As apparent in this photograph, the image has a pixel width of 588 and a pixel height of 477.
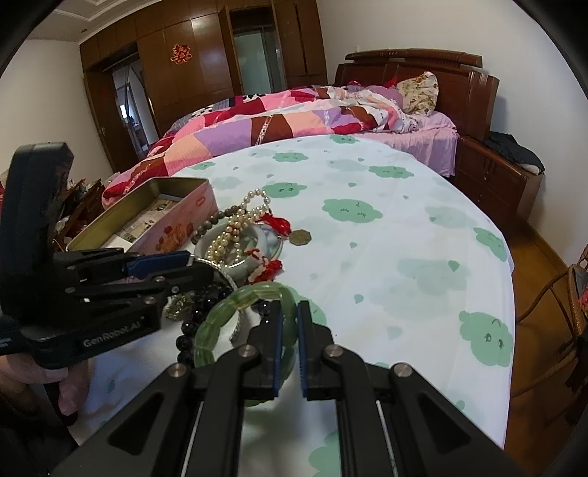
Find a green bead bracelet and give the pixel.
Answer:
[228,312]

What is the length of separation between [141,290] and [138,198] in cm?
28.8

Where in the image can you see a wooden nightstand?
(504,180)

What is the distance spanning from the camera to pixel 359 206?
25.3cm

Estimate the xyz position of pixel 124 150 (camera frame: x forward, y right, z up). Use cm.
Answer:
(278.0, -272.9, 169.0)

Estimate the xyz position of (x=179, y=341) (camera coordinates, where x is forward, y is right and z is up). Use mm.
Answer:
(140, -77, -66)

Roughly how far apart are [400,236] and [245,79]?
162.69 inches

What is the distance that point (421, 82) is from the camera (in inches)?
39.60

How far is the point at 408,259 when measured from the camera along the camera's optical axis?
0.598ft

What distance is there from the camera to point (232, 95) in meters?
2.592

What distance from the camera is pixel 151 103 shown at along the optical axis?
2246 millimetres

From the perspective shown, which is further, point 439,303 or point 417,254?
point 417,254

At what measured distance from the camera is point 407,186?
0.269 metres

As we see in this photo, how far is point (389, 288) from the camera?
0.545 ft

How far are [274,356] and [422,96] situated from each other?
1672 mm

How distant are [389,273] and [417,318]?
49 mm

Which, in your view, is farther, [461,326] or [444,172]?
[444,172]

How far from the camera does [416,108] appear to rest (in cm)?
104.5
